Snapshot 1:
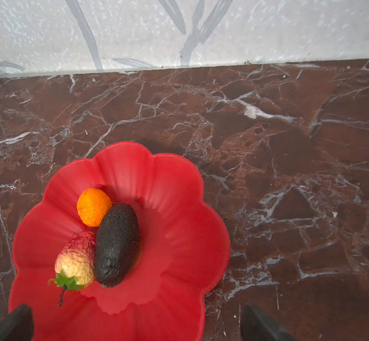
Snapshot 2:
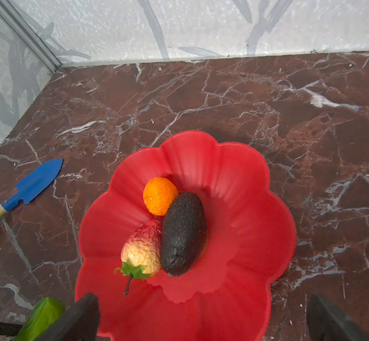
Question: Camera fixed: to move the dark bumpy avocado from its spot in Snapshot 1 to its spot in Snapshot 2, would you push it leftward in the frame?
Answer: no

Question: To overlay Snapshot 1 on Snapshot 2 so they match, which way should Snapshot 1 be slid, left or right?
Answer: right

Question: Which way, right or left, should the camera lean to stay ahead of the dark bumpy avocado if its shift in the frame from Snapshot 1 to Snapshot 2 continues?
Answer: right

